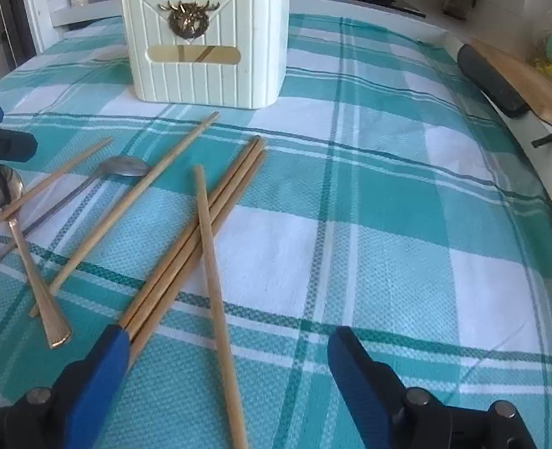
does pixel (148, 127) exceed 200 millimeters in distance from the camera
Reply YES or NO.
YES
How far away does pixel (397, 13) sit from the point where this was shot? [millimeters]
~600 millimeters
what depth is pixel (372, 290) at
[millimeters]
~188 millimeters
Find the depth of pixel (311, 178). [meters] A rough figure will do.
~0.25 meters
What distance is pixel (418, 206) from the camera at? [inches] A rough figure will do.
~10 inches
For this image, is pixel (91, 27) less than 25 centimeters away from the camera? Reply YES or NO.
NO
